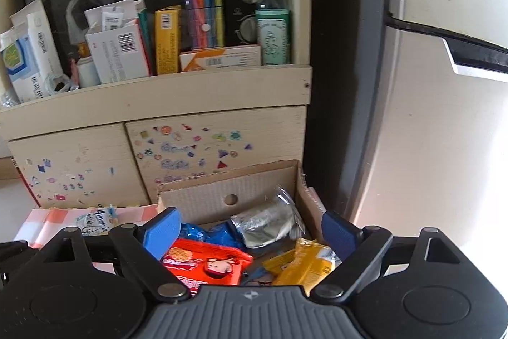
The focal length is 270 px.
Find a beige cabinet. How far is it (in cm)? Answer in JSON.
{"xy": [187, 150], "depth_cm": 38.5}
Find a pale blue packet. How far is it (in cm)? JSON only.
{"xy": [96, 221], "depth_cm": 35.9}
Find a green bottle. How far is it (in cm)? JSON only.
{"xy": [273, 24], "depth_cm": 33.6}
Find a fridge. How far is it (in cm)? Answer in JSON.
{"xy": [437, 121], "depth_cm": 28.5}
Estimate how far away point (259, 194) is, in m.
0.362
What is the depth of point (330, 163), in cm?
49.4
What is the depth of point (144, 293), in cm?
5.8
